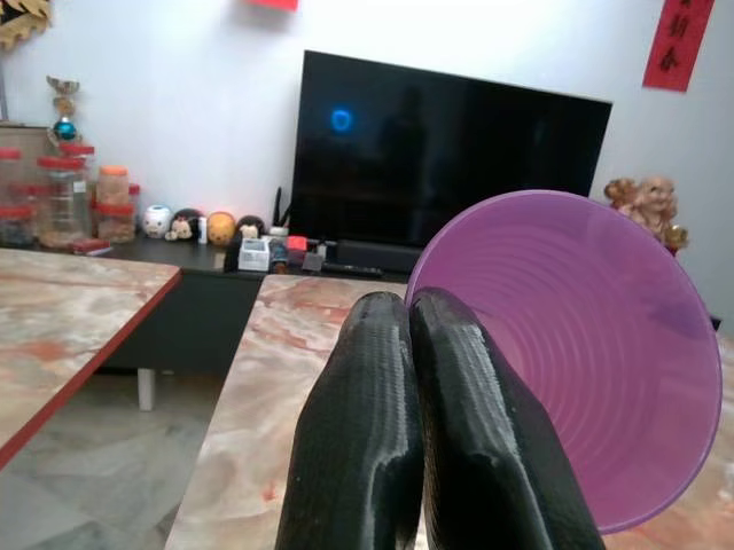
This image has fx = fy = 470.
Find the difference in distance from the camera, the surface at column 41, row 372 versus the surface at column 447, row 387.
=> 40.1 cm
Estimate the camera's range to the surface at column 547, row 430.
=> 6.1 cm
How far does the surface at column 645, row 499 lie from the point of view of this shot?
=> 9.9 cm
the surface at column 231, row 512 further than 54 cm from cam
=> No
Estimate the distance between the camera and the surface at column 340, row 309.
=> 73.9 cm
depth of the surface at column 21, row 413
=> 40.2 cm
